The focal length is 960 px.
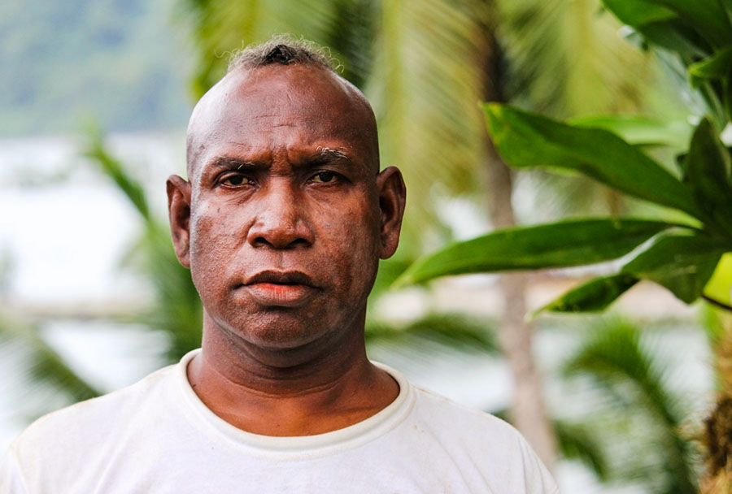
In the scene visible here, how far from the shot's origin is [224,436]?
1443 millimetres

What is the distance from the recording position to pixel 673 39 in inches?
89.6

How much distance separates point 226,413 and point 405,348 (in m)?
5.90

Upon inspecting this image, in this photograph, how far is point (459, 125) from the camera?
615cm

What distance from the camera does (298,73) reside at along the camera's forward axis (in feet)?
4.90

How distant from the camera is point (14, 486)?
143 cm

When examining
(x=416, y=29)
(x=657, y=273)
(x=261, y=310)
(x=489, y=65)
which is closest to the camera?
(x=261, y=310)

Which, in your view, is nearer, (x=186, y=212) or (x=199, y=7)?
(x=186, y=212)

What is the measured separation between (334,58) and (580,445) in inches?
264

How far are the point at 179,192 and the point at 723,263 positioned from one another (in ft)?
7.57

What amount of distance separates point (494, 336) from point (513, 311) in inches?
37.2

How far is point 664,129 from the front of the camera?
261 cm

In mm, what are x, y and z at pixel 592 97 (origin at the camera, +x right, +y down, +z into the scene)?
(1447, -959, 6129)

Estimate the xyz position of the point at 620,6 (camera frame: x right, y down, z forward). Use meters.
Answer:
(0.58, -0.54, 2.16)

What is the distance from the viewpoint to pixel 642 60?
6.39m

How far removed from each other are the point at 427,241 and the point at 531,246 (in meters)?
3.97

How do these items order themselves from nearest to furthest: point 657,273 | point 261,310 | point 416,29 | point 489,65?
1. point 261,310
2. point 657,273
3. point 416,29
4. point 489,65

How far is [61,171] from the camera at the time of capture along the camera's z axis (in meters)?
10.2

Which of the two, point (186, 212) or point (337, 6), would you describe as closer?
point (186, 212)

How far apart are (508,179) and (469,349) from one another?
142 cm

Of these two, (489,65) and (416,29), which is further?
(489,65)

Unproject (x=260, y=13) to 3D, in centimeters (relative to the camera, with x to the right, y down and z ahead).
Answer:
(-65, -143, 588)

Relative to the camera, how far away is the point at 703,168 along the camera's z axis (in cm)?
224
